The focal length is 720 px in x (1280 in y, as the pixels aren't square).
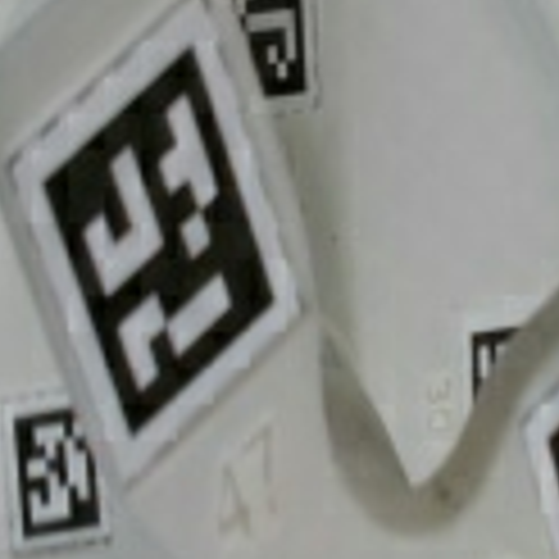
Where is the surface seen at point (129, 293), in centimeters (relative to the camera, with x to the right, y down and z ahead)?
(-1.8, 0.1, 8.8)

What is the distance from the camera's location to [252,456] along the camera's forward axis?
0.090m

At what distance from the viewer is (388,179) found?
198mm

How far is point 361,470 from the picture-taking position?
9.7cm

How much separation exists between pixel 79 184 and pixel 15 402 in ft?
0.405

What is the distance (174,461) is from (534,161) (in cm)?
14.2

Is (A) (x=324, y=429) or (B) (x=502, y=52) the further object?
(B) (x=502, y=52)

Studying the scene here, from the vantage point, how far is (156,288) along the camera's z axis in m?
0.088

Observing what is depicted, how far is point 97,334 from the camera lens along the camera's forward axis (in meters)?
0.088

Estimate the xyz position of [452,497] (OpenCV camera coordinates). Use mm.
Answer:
(23, 17, 96)

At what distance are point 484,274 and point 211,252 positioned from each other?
13.1cm

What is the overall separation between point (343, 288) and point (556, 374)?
11.0 cm

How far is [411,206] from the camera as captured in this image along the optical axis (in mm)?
199

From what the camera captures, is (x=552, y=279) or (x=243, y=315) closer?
(x=243, y=315)

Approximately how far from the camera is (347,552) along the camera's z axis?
0.301 ft

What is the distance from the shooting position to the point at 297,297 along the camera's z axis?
8.9cm

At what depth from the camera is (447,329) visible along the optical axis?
202 mm

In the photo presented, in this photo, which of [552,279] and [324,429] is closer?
[324,429]

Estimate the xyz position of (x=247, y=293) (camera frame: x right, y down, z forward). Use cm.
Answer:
(-0.4, 0.1, 8.9)

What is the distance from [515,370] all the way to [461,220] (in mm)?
106
